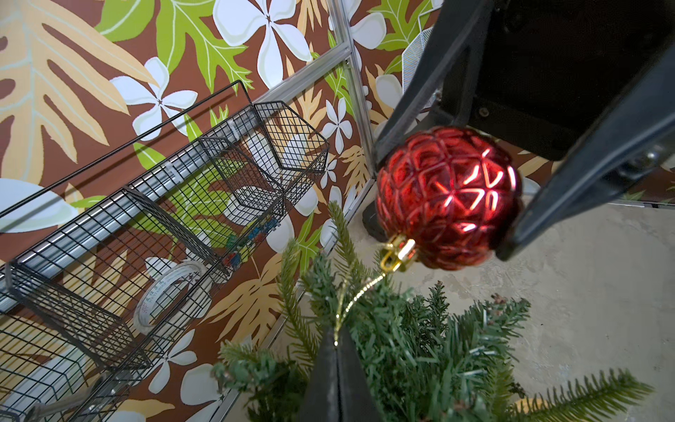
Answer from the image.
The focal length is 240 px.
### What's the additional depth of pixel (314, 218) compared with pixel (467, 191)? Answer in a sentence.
Pixel (314, 218) is farther by 57.5 cm.

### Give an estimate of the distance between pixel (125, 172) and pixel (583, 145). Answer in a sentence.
I get 42.9 cm.

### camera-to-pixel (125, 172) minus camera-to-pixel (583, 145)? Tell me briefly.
Around 24.6 cm, I think.

